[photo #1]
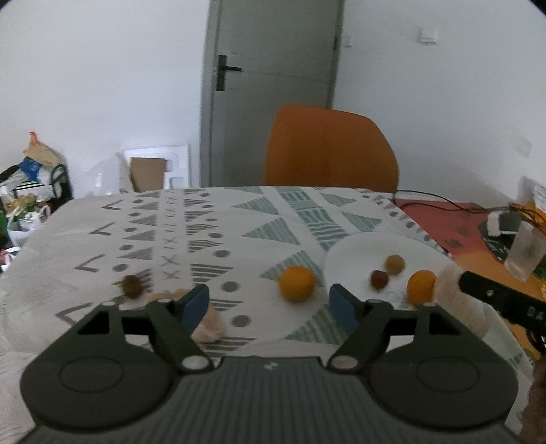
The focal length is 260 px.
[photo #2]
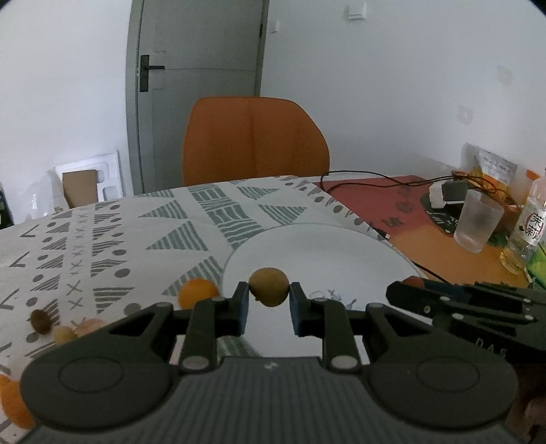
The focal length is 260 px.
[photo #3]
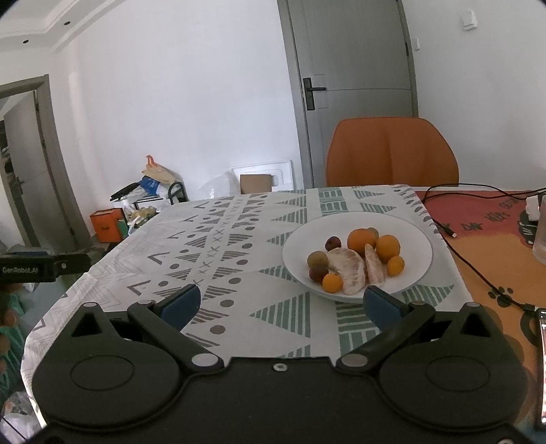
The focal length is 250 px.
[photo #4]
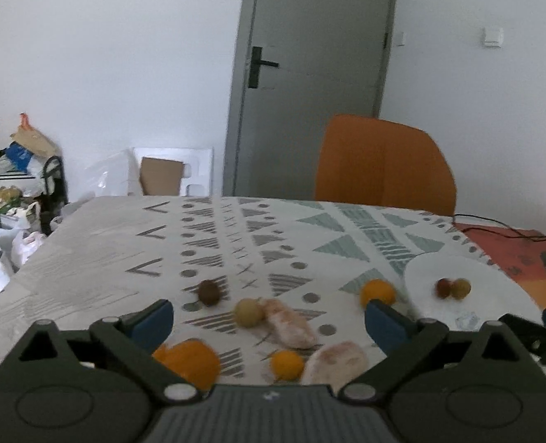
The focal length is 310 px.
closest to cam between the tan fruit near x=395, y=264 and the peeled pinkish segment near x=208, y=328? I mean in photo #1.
The peeled pinkish segment sits closer.

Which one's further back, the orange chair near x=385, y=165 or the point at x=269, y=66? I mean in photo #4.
The point at x=269, y=66 lies farther out.

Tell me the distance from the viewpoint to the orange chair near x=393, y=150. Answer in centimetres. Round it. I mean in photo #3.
Somewhere near 83 centimetres.

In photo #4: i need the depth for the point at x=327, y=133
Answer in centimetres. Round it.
The depth is 78 centimetres.

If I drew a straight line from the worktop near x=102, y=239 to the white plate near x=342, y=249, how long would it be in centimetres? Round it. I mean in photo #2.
About 32 centimetres, straight-line.

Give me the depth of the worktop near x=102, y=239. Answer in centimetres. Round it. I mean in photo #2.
About 30 centimetres from the camera.

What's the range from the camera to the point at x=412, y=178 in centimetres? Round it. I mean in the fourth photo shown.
Depth: 87 centimetres.

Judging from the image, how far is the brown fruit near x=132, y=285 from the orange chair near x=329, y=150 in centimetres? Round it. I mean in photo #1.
approx 73 centimetres

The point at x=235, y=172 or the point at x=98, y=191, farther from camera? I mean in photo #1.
The point at x=235, y=172, I'd say.

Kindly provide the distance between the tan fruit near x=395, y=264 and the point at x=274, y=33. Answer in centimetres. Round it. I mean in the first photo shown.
About 164 centimetres.

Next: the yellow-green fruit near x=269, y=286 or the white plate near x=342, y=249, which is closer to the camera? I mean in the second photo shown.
It looks like the yellow-green fruit is nearer.

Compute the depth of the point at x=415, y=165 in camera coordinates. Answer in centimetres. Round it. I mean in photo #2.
It's about 78 centimetres away.

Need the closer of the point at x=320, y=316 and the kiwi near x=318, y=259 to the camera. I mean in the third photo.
The point at x=320, y=316.

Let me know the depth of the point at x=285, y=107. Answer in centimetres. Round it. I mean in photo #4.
166 centimetres, roughly.

